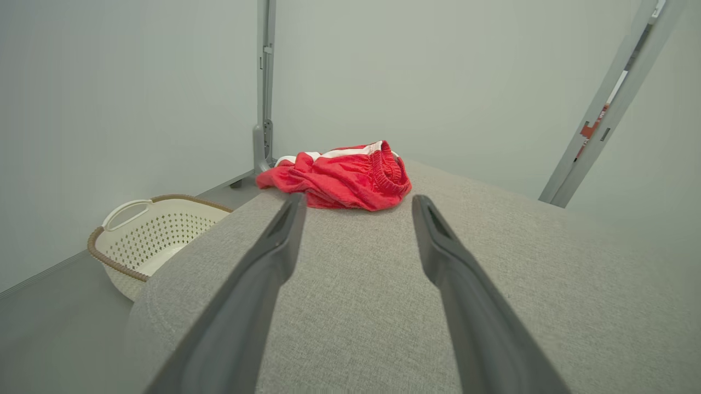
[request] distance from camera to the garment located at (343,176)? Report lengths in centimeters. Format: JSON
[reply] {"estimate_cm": 36.1}
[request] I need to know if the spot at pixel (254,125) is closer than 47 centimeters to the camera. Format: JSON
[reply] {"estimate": false}
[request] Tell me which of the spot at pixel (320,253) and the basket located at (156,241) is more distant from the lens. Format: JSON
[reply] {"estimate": "basket located at (156,241)"}
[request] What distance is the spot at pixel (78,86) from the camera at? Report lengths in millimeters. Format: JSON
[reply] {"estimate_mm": 449}
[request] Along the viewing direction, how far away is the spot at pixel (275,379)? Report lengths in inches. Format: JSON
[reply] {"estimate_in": 7.7}
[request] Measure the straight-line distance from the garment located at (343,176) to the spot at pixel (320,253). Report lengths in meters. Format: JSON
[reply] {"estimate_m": 0.116}
